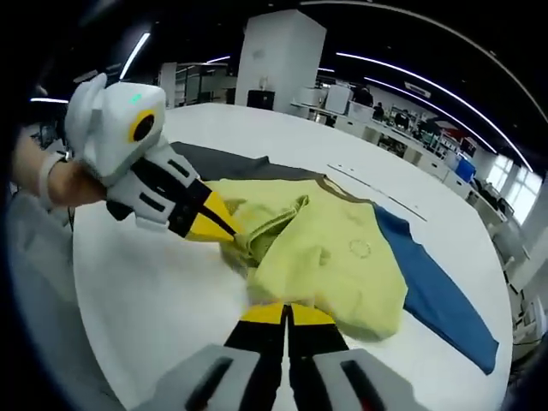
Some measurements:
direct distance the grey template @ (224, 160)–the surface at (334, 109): 2218mm
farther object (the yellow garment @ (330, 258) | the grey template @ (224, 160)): the grey template
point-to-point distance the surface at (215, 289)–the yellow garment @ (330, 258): 136mm
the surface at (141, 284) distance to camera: 141mm
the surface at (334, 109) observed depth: 1981mm
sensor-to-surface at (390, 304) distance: 156mm
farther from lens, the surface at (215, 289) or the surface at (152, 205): the surface at (215, 289)
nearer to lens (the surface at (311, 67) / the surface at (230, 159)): the surface at (230, 159)
